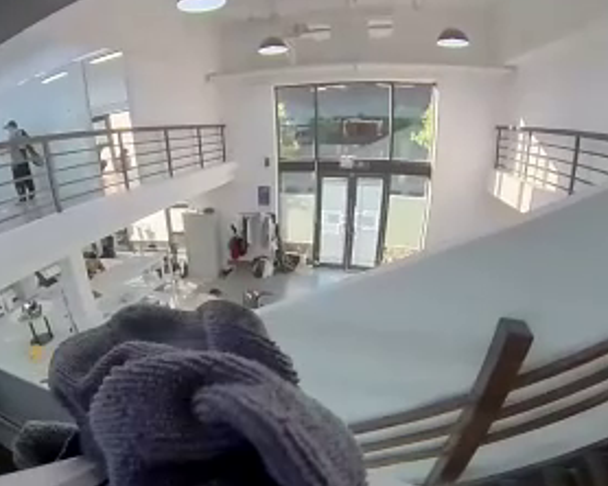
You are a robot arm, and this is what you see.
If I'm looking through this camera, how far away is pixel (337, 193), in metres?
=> 5.895 metres
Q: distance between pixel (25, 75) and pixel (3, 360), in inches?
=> 167.7 inches
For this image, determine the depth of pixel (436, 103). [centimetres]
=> 507.2 centimetres
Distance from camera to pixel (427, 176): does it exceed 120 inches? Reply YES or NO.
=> YES
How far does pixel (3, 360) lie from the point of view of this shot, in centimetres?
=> 327.5 centimetres
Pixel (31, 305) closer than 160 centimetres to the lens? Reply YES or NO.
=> NO
